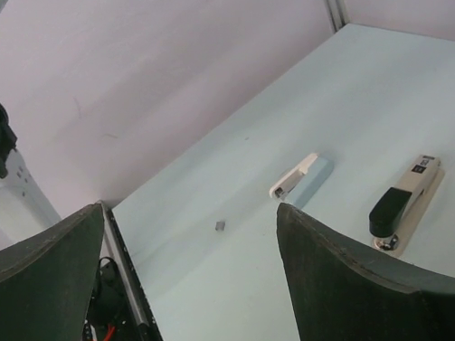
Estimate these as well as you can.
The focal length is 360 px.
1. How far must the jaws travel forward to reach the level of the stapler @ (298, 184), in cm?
24.7 centimetres.
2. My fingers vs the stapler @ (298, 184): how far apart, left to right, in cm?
Right by 16.7 centimetres.
